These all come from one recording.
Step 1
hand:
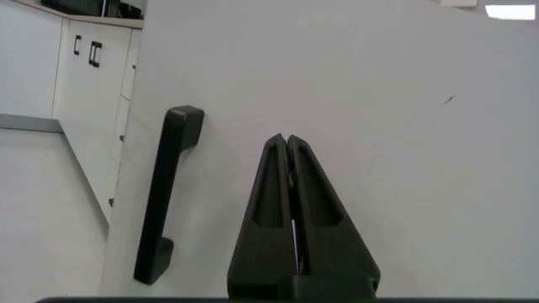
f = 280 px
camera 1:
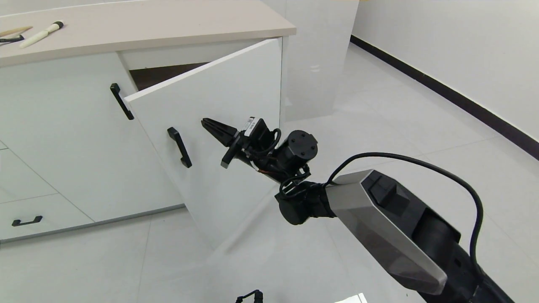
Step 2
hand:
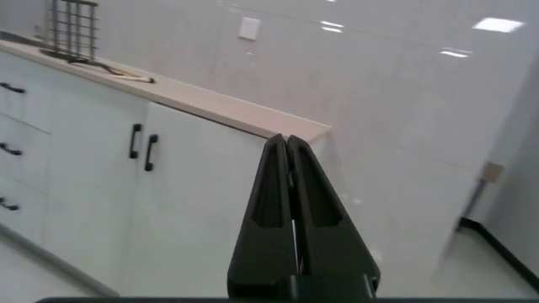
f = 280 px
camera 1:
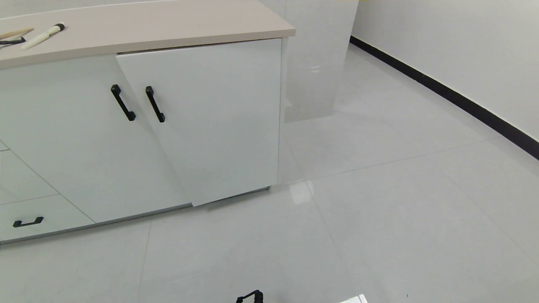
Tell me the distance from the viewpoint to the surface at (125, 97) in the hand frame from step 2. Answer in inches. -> 30.1
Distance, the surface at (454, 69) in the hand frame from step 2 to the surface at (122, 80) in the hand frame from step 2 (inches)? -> 43.9
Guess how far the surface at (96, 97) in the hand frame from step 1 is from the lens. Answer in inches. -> 44.6
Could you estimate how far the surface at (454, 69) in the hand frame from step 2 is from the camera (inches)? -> 38.6
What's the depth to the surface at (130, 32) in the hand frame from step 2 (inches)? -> 58.8
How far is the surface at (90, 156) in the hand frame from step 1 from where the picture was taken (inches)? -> 46.0
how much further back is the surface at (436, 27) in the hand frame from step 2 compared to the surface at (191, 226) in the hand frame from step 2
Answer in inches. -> 9.4
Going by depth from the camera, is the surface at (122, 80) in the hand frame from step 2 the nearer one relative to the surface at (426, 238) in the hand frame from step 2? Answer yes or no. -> Yes.
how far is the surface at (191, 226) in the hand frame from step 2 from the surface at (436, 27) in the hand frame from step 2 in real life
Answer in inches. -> 42.2
